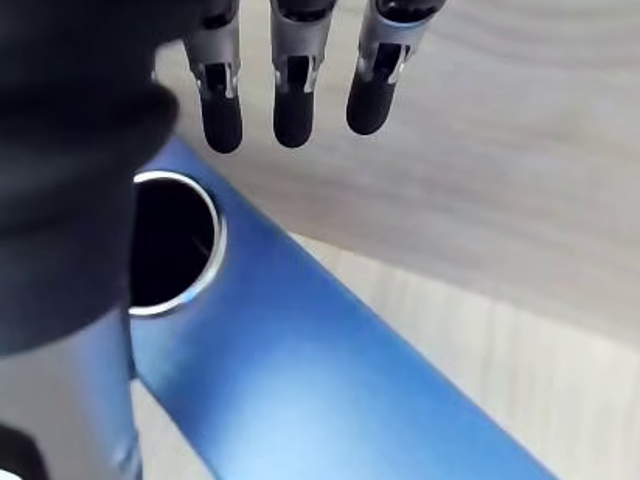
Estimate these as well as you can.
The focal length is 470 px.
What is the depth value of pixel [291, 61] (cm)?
14
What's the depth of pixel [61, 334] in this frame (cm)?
6
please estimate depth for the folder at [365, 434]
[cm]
12
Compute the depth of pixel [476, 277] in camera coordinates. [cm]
33
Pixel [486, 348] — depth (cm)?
34
